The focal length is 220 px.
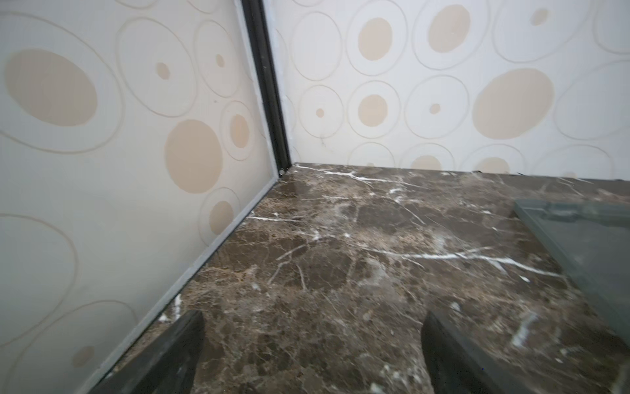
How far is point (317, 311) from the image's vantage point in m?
0.225

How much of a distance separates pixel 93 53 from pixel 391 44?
406 millimetres

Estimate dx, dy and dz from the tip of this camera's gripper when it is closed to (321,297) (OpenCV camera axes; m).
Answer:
(0.010, 0.051, 0.143)

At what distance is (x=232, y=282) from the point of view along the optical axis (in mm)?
267

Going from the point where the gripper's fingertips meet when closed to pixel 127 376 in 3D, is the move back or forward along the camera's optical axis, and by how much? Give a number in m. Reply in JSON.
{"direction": "back", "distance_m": 0.033}

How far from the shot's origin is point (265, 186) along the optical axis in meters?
0.533

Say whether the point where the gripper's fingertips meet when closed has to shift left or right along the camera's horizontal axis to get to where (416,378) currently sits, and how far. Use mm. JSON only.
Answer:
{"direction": "right", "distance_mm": 81}

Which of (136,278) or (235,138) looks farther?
(235,138)

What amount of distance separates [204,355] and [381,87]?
0.457m

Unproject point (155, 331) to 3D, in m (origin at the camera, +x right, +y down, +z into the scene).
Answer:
(-0.163, 0.130, 0.229)

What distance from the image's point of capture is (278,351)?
0.655 feet

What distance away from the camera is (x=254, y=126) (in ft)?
1.553

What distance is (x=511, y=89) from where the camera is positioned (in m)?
0.358

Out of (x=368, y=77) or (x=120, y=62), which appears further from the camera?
(x=368, y=77)

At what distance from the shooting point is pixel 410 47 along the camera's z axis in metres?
0.376

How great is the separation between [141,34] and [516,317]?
0.478m

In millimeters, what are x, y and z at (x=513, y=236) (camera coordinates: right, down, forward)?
(246, 46, 271)

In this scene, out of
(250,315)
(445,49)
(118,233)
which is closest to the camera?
(250,315)

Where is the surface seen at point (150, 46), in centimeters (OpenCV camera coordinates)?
(-19.9, -17.0, 27.0)

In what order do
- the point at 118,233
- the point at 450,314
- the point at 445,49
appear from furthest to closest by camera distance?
the point at 445,49
the point at 118,233
the point at 450,314

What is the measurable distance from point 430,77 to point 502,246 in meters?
0.279

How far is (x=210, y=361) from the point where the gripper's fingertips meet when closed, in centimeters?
16.5

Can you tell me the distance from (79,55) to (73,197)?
0.417ft

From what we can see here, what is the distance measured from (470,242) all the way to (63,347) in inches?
17.81

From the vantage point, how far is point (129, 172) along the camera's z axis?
260mm

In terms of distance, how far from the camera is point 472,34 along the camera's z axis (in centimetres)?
34.2

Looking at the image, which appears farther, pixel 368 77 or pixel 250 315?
pixel 368 77
